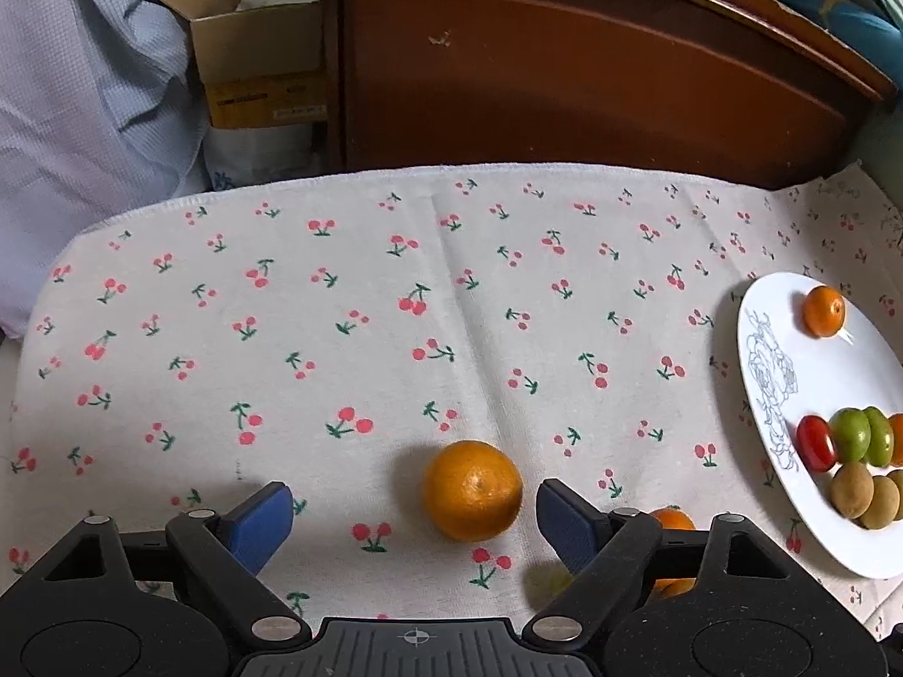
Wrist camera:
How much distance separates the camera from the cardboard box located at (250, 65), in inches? ~14.3 in.
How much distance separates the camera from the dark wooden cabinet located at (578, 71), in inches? ~10.5 in.
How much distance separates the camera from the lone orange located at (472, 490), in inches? ~6.0 in.
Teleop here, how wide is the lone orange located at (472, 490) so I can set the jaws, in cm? ~3.4 cm.
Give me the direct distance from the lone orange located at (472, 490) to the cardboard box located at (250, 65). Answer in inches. ~16.8 in.
